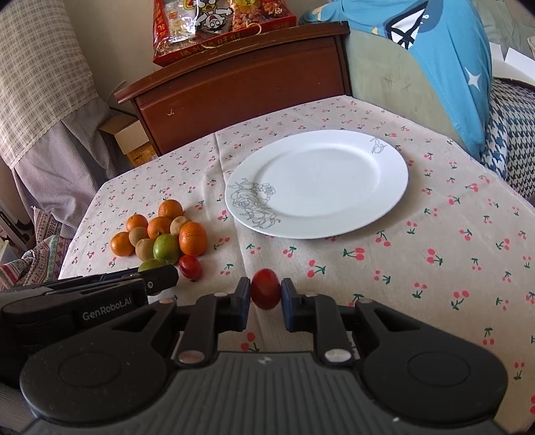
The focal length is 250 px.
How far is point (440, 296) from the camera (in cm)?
13.7
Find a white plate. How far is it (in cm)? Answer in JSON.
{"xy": [384, 190], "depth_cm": 21.6}
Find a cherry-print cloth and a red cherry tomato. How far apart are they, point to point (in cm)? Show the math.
Cherry-print cloth: pixel (434, 284), depth ≈ 14.5 cm
Red cherry tomato: pixel (265, 293), depth ≈ 13.3 cm
Gap in the image plane ≈ 12.2 cm
Depth gap = 14.5 - 13.3 = 1.2 cm
Straight-line distance = √(gap in the image plane² + depth gap²) = √(12.2² + 1.2²) = 12.3 cm
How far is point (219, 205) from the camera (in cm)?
28.8
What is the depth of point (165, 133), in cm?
47.5
